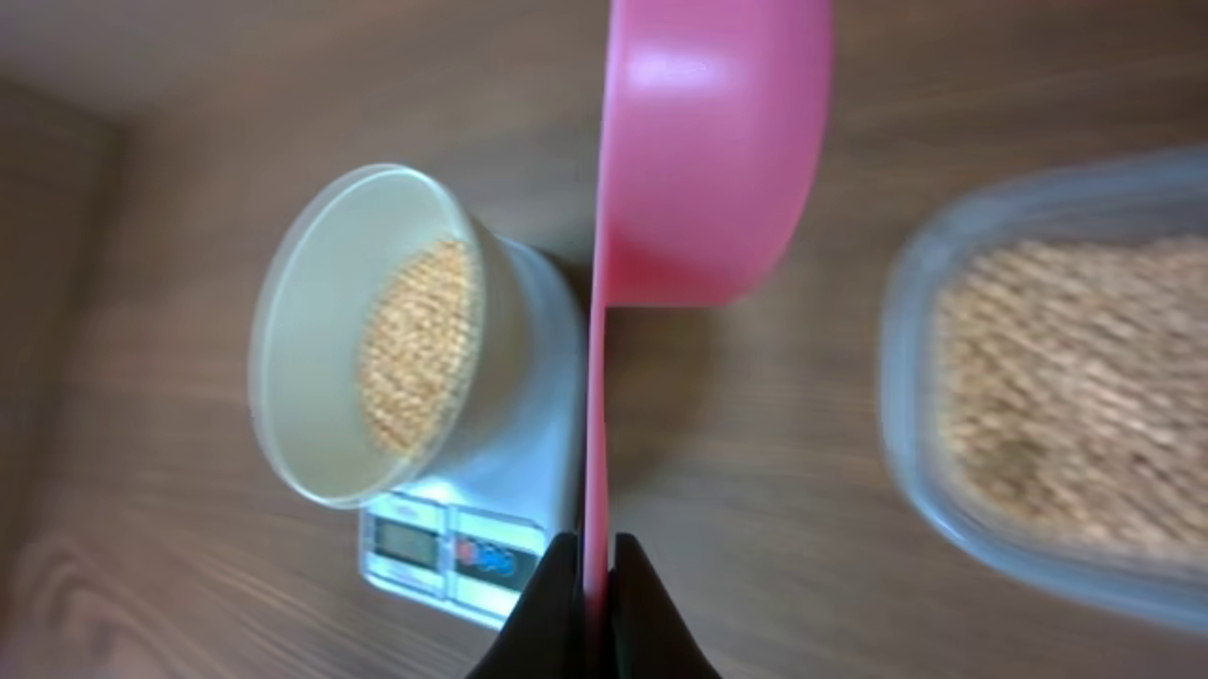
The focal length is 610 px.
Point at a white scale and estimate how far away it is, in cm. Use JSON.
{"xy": [459, 530], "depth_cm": 34.7}
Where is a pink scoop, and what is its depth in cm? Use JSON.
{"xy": [720, 63], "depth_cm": 9.1}
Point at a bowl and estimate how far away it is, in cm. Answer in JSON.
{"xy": [1129, 200], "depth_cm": 19.4}
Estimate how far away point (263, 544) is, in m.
0.484
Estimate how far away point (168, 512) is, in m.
0.578
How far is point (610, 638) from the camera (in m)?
0.074
